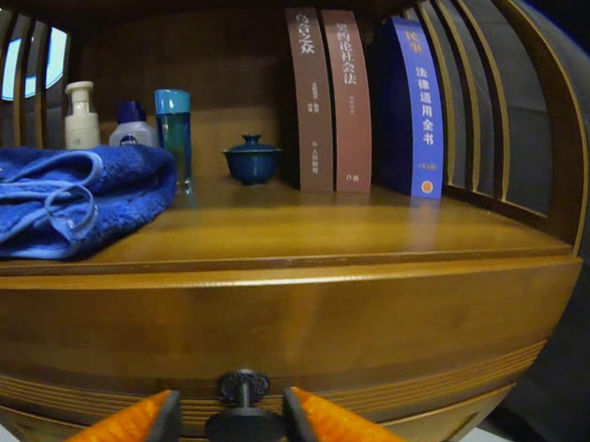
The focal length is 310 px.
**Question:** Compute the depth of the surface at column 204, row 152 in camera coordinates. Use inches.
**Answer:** 17.8 in

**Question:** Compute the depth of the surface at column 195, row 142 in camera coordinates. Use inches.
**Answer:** 17.6 in

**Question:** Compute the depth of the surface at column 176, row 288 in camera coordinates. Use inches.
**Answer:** 4.5 in

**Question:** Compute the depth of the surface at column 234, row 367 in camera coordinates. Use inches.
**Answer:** 5.1 in

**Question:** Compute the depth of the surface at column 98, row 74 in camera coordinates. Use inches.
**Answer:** 14.8 in

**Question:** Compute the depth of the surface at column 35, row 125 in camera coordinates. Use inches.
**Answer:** 11.1 in

